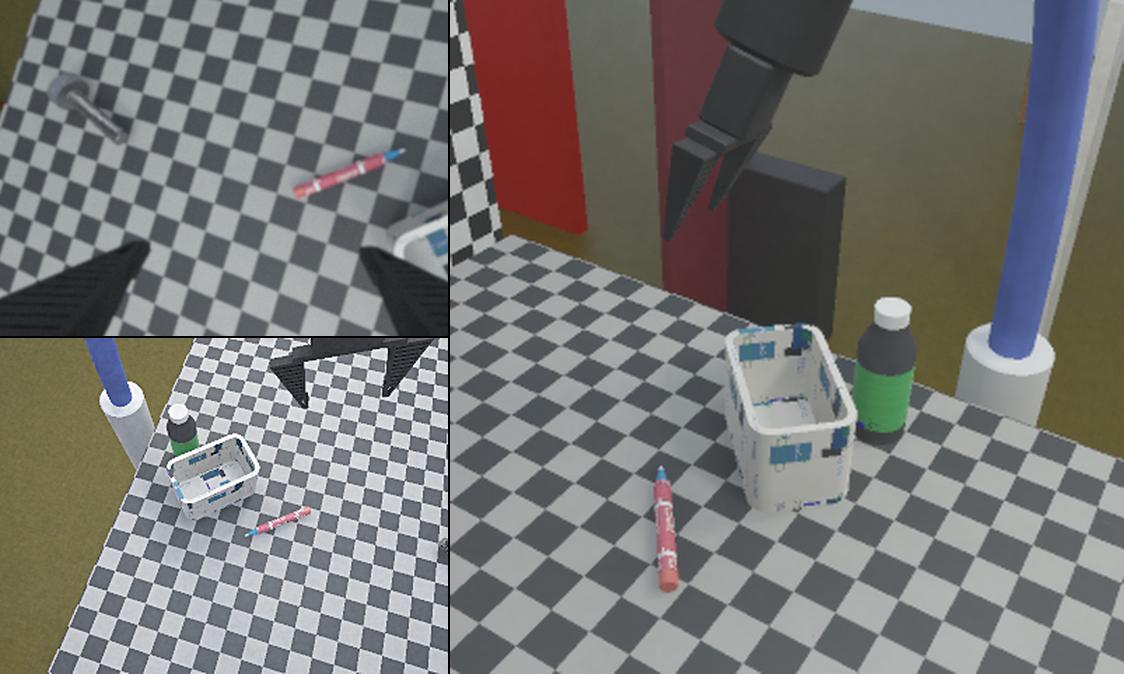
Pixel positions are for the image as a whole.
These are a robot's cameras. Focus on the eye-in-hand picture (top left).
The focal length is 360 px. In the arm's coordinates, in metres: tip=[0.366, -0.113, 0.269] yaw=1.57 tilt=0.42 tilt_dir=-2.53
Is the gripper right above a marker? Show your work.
Marker: pixel (345, 174)
Going straight down, the gripper lands at: (321, 205)
Gap right in the picture: about 0.027 m
Gap up in the picture: about 0.036 m
Picture right, in the arm's axes = (cos(yaw), sin(yaw)) = (cos(1.57), sin(1.57)) = (0.001, 1.000)
Picture up, in the arm's axes = (-sin(yaw), cos(yaw)) = (-1.000, 0.001)
Move = gap right * picture right + gap up * picture up = 0.027 * (0.001, 1.000) + 0.036 * (-1.000, 0.001) = (-0.036, 0.027) m
New position = tip + move = (0.366, -0.113) + (-0.036, 0.027) = (0.330, -0.086) m
Distance to move = sqrt((-0.036)^2 + 0.027^2) = 0.045 m
Lined up (within 0.02 m)? 0.045 >= 0.02, so no
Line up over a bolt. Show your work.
Bolt: pixel (72, 94)
Going straight down, the gripper lands at: (321, 205)
Gap right in the picture: about -0.318 m
Gap up in the picture: about 0.134 m
Picture right, in the arm's axes = (cos(yaw), sin(yaw)) = (cos(1.57), sin(1.57)) = (0.001, 1.000)
Picture up, in the arm's axes = (-sin(yaw), cos(yaw)) = (-1.000, 0.001)
Move = gap right * picture right + gap up * picture up = -0.318 * (0.001, 1.000) + 0.134 * (-1.000, 0.001) = (-0.134, -0.318) m
New position = tip + move = (0.366, -0.113) + (-0.134, -0.318) = (0.232, -0.431) m
Distance to move = sqrt((-0.134)^2 + (-0.318)^2) = 0.345 m
Lined up before moving (within 0.02 m)? 0.345 >= 0.02, so no
